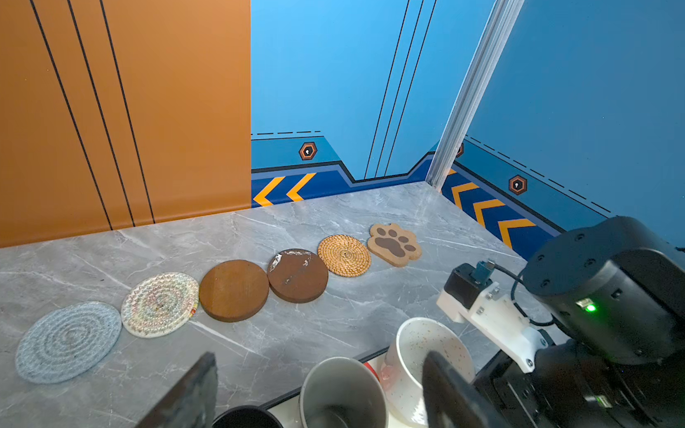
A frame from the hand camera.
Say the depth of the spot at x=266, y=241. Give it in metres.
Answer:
0.548
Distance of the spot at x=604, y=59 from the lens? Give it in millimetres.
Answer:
576
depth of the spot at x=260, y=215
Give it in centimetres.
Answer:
60.7
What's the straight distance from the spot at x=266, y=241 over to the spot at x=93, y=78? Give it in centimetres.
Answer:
36.3
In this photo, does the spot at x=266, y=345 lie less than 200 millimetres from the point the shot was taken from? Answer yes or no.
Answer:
No.
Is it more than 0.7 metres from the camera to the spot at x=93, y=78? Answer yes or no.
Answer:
No.
